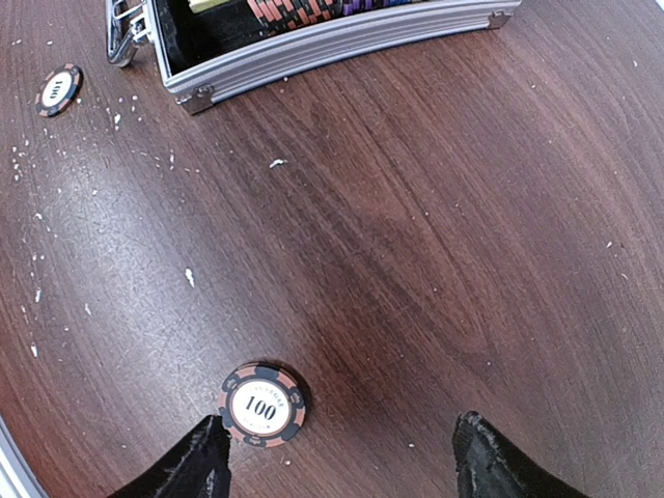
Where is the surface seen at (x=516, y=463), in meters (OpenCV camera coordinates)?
(0.039, 0.048, 0.061)

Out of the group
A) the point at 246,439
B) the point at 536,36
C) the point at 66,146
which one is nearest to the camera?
the point at 246,439

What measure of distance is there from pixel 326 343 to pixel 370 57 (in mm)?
151

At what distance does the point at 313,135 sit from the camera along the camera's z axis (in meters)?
0.167

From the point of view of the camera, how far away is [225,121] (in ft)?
0.548

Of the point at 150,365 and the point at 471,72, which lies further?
the point at 471,72

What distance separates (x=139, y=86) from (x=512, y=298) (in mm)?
235

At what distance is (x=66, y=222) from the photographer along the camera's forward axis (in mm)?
157

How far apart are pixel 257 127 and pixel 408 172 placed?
0.256 ft

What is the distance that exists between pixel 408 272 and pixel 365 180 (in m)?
0.048

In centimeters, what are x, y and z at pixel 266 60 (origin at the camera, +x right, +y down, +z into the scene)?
(-3.3, -8.8, 14.8)

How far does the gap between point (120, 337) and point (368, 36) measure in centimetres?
19.8

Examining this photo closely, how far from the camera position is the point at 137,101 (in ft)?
0.548

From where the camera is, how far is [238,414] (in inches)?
5.62

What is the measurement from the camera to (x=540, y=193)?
0.554 feet

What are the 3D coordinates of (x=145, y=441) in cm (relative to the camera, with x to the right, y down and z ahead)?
(-9.9, 10.1, 14.4)

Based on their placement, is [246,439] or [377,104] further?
[377,104]

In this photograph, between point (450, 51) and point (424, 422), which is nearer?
point (424, 422)

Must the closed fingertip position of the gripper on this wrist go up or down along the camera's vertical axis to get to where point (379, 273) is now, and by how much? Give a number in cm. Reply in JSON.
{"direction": "up", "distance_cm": 4.2}

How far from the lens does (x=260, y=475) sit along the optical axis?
14.5cm

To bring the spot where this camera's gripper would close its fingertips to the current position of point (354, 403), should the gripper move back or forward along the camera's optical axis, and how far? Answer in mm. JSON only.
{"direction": "forward", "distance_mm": 60}

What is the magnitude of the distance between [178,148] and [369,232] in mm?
106

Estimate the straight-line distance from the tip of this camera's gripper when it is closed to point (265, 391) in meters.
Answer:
0.063

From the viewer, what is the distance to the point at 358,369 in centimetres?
15.4

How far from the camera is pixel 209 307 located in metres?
0.155

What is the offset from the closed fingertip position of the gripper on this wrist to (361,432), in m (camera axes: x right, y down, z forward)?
(0.010, 0.033, 0.058)

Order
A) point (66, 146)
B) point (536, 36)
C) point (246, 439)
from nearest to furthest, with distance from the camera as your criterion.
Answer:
point (246, 439), point (66, 146), point (536, 36)
